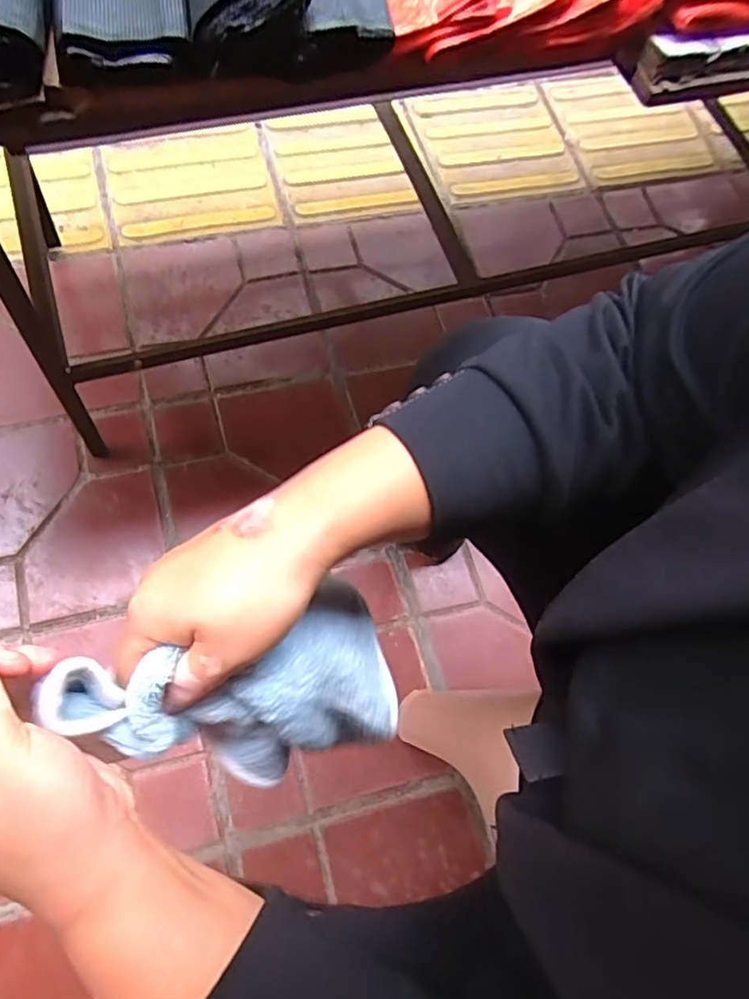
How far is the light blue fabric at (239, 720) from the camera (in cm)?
32.8
